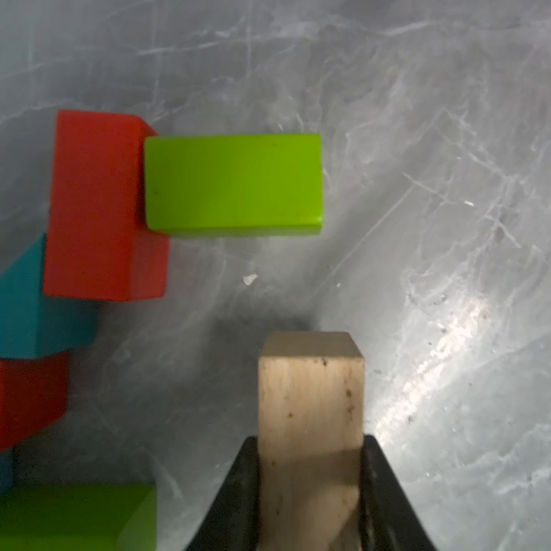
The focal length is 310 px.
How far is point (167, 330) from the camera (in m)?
0.133
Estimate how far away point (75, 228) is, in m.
0.102
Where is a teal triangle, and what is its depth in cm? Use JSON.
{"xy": [16, 324], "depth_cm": 10.2}
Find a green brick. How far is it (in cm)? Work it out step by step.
Position in the image: (227, 186)
Endpoints: (145, 187), (321, 184)
Size in pixels = √((321 - 145)² + (187 - 184)²) = 176 px
Real size ≈ 5.9 cm
Distance = focal length · real size / size in pixels = 310 · 5.9 / 176 = 10.4 cm
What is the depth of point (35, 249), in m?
0.102
